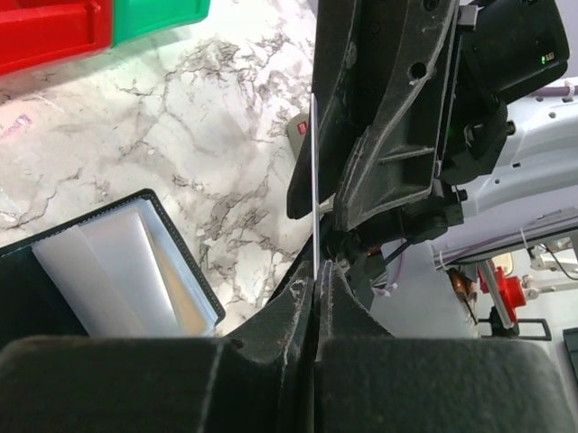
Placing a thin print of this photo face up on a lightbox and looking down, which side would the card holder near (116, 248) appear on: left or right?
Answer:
left
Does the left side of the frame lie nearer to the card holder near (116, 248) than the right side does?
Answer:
yes
